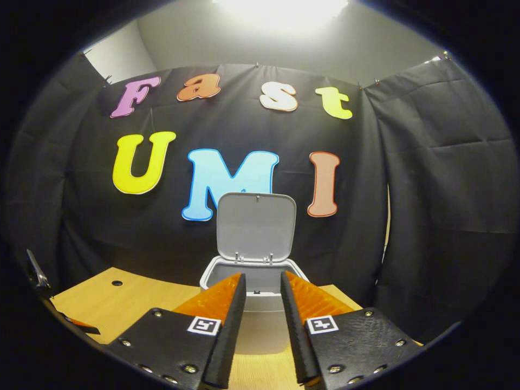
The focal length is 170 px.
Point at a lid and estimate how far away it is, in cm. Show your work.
Pixel: (254, 222)
Edge pixels: (216, 225), (293, 229)
Size in pixels = sqrt((293 - 216)**2 + (229 - 225)**2) = 77 px
True size ~ 19.0 cm
Distance from the camera = focal length * true size / size in pixels = 170 * 19.0 / 77 = 41.9 cm
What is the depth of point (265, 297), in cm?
22.1
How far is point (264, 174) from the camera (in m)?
0.616
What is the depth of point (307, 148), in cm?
66.3
